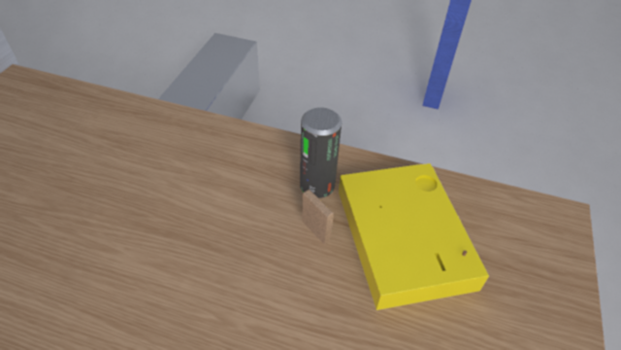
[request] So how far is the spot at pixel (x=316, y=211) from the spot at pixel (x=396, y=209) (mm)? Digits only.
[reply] 111
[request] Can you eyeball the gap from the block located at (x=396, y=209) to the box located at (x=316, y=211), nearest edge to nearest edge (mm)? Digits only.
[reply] 32
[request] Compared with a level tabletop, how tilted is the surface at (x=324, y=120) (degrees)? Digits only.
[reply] 0
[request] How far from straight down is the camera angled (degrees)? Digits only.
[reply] 42
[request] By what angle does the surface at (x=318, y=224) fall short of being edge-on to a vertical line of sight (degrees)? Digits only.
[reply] 0
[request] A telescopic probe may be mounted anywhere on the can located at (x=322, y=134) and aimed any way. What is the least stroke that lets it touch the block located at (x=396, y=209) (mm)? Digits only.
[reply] 6
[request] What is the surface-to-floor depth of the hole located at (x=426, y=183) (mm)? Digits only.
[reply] 6
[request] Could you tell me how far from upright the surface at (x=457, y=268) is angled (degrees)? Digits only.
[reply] 90
